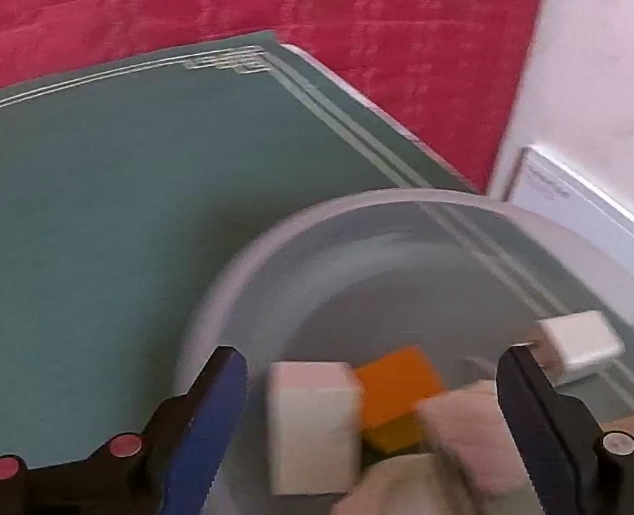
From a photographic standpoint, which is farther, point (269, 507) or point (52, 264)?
point (52, 264)

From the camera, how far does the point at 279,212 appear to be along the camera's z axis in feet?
0.90

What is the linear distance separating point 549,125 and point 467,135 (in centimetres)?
16.9

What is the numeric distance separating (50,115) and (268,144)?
0.654 ft

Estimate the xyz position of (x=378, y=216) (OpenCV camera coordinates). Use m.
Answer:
(0.031, -0.021, 0.232)

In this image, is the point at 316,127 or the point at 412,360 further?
the point at 316,127

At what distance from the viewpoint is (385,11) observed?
1.725 ft

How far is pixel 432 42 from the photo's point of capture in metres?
0.59

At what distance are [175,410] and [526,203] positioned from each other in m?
0.90

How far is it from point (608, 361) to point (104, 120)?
0.38 metres

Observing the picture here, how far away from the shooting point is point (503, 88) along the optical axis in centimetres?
74.0

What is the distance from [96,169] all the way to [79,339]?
0.452 ft

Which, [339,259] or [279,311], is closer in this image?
[279,311]

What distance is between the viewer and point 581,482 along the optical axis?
0.06 m

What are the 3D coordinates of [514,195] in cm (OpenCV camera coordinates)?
(40.5, -12.5, 87.4)

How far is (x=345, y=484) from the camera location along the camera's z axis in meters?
0.16

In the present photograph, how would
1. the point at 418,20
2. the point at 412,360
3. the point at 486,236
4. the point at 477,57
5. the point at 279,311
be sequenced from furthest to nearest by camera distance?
the point at 477,57 → the point at 418,20 → the point at 486,236 → the point at 279,311 → the point at 412,360

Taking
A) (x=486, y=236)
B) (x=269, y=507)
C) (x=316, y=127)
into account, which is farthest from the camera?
(x=316, y=127)

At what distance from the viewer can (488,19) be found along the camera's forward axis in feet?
2.01

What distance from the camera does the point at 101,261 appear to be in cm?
23.2

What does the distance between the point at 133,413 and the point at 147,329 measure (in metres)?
0.04

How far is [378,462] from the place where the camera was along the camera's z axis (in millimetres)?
163

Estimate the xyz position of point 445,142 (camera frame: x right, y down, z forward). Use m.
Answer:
(0.218, -0.198, 0.745)
